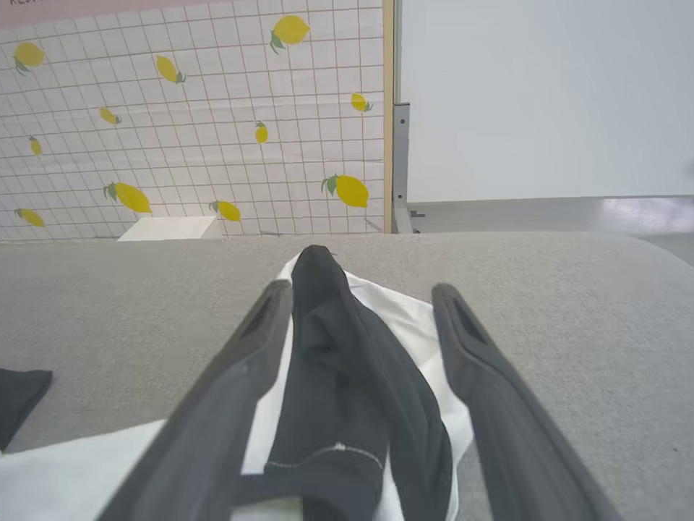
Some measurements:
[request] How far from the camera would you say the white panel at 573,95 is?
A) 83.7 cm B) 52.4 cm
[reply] A)
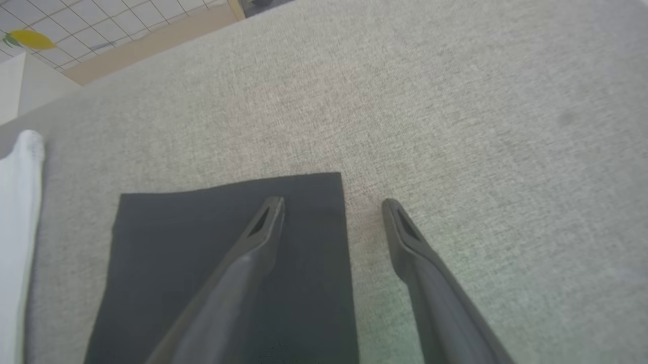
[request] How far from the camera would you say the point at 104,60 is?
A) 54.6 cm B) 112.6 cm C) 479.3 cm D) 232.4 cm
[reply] A)
